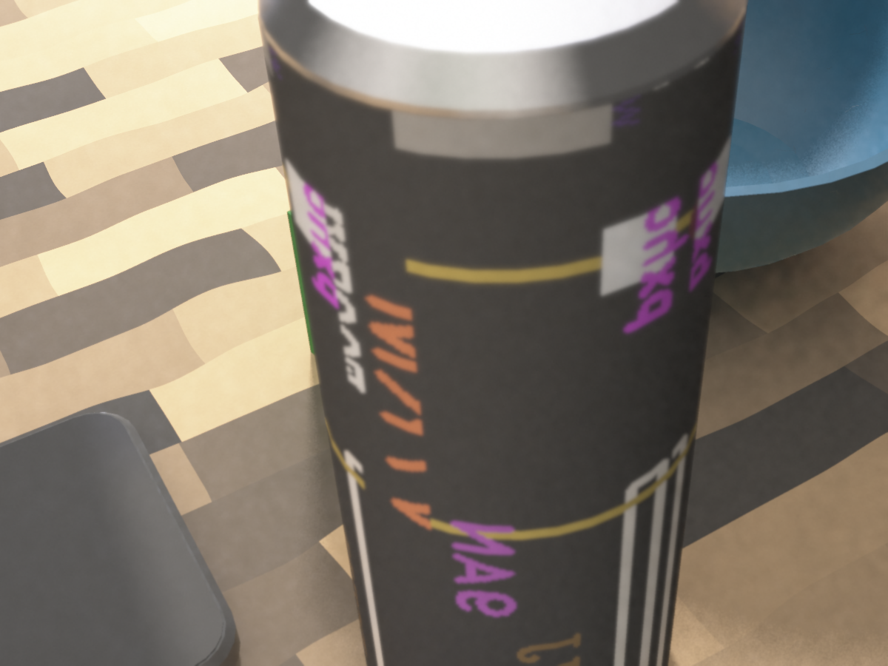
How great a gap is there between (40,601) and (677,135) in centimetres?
15.6

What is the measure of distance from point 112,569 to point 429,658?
7.5 centimetres

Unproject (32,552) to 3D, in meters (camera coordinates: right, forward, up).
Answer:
(-0.077, 0.239, -0.041)

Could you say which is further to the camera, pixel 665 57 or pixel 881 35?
pixel 881 35

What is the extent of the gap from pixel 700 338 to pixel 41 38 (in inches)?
11.83

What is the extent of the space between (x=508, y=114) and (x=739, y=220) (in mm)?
144

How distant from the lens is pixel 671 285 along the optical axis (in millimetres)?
144

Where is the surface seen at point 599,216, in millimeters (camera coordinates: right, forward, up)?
(16, 131, 12)

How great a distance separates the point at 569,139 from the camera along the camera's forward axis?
0.404ft

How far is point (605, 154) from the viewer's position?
126 millimetres

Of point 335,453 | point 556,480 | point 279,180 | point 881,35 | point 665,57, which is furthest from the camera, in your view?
point 279,180

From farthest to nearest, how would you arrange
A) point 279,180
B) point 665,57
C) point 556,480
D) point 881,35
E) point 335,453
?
point 279,180
point 881,35
point 335,453
point 556,480
point 665,57

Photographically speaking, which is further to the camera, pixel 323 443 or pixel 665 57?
pixel 323 443

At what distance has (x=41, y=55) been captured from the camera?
1.282 ft

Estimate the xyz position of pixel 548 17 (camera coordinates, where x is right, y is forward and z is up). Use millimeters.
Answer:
(10, 125, 31)

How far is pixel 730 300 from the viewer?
29.3 cm

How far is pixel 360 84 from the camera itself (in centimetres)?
12.4

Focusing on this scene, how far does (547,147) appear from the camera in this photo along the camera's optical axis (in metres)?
0.12

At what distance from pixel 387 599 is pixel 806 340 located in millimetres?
135

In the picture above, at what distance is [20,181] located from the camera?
34.2 cm

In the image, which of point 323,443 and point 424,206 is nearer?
point 424,206

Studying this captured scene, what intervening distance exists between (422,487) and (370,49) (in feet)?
0.20

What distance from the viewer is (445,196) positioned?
12.8 centimetres
